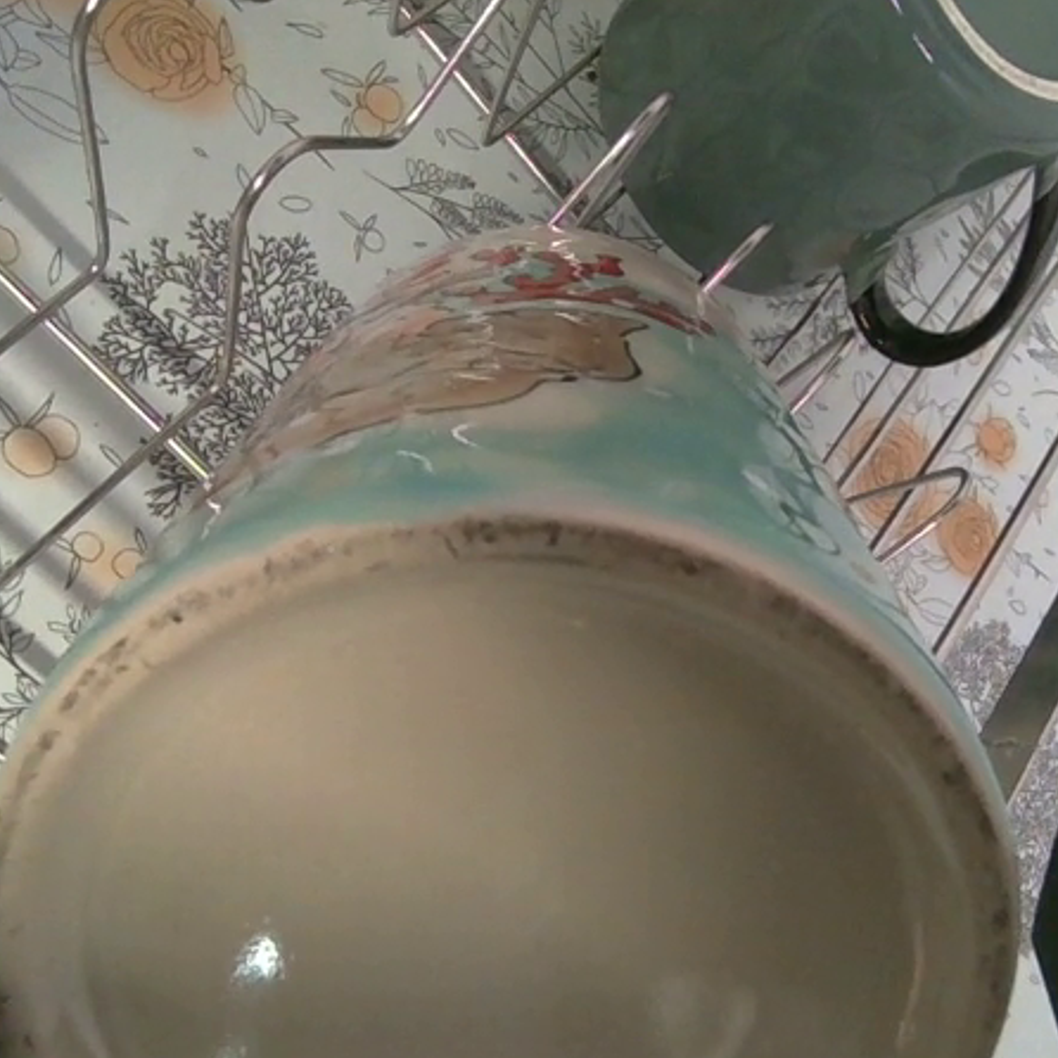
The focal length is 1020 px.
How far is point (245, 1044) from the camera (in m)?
0.074
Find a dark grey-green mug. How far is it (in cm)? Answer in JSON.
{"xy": [876, 91], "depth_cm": 20.4}
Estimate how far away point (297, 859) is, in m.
0.071
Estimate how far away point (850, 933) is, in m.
0.073
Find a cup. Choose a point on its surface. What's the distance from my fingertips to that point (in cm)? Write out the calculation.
Where the fingertips would meet: at (596, 914), depth: about 9.5 cm
Cup: at (499, 810), depth: about 7.2 cm
Ahead = object depth - fingertip depth = 7.2 - 9.5 = -2.3 cm
Right of the fingertips: about -0.7 cm
Down from the fingertips: about -1.6 cm
Total distance = sqrt(ahead^2 + right^2 + down^2) = sqrt((-2.3)^2 + (-0.7)^2 + (-1.6)^2) = 2.9 cm
